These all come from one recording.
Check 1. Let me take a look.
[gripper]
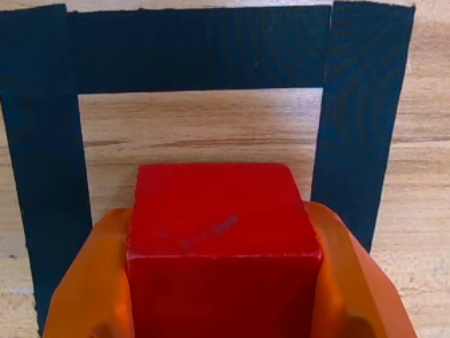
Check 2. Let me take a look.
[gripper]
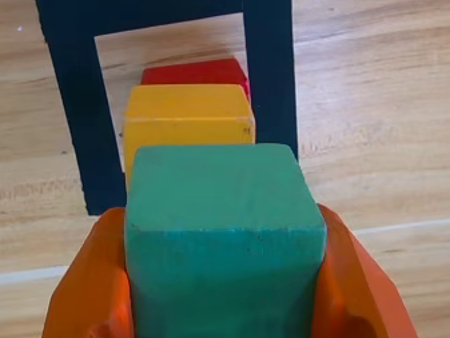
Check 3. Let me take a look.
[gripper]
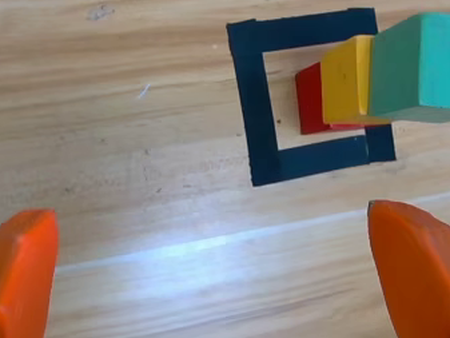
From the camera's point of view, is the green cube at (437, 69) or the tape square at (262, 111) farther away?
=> Probably the tape square.
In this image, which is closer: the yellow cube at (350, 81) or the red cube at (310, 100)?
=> It looks like the yellow cube is nearer.
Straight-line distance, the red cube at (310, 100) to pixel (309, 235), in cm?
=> Around 9 centimetres.
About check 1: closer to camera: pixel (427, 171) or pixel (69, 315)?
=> pixel (69, 315)
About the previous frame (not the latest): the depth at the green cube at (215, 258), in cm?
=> That's 11 centimetres.
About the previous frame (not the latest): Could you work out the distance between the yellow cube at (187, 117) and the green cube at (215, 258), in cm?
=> ~5 centimetres
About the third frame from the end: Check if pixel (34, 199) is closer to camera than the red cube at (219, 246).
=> No.
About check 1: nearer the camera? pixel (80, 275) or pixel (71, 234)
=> Should be pixel (80, 275).
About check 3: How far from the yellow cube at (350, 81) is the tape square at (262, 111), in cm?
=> About 7 centimetres.
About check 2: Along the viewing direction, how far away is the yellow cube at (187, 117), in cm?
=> 15 centimetres or so.
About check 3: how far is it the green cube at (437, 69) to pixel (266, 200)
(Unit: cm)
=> I'd say 14 centimetres.
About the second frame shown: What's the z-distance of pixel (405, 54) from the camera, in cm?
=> I'd estimate 23 centimetres.
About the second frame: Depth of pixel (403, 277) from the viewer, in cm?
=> Roughly 28 centimetres from the viewpoint.
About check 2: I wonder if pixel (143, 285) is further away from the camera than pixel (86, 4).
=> No.
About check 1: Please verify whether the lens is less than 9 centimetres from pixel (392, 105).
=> No.
